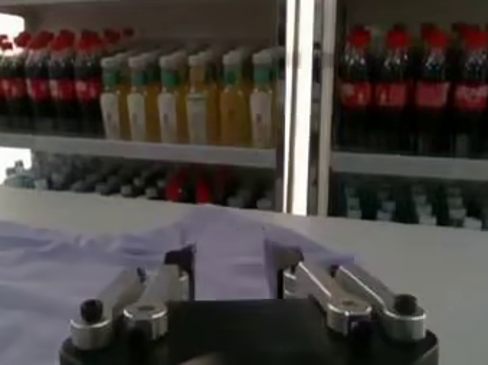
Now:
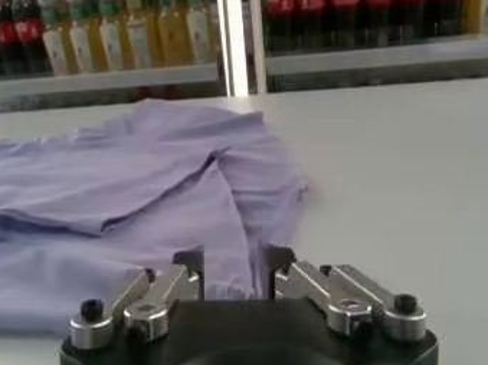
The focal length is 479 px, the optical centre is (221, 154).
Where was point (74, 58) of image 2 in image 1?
[128, 123]
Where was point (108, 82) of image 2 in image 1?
[159, 153]
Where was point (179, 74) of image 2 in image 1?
[234, 155]
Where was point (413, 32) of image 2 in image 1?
out of view
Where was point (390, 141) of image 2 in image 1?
out of view
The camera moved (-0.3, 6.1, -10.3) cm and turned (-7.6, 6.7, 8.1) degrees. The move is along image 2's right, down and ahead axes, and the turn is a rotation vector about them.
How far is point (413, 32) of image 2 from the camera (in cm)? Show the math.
In image 1: out of view, so can't triangulate
Depth ≈ 102.2 cm
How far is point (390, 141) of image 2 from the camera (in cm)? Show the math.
In image 1: out of view, so can't triangulate
Depth ≈ 43.0 cm
